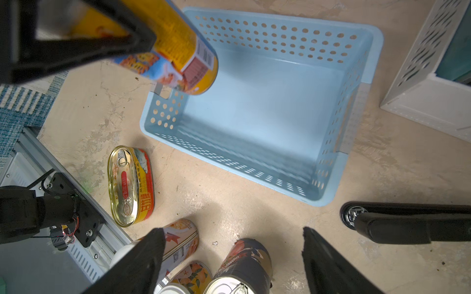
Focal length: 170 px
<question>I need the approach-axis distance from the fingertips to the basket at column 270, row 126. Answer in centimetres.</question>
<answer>22.1</answer>
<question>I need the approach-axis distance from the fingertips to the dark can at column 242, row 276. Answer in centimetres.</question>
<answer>4.5</answer>
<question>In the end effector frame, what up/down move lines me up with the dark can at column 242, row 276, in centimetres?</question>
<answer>12.3 down</answer>
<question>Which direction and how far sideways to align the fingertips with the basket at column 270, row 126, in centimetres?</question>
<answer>6.6 right</answer>
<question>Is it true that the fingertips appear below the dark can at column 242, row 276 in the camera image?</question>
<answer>no</answer>
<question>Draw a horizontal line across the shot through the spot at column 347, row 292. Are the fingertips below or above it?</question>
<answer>above</answer>
